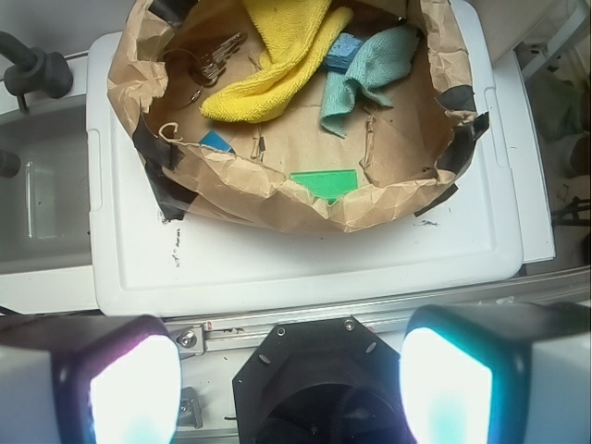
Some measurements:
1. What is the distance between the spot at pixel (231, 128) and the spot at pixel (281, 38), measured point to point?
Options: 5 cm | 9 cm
9 cm
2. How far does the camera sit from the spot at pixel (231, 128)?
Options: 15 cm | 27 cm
27 cm
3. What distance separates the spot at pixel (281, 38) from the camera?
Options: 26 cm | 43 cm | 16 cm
26 cm
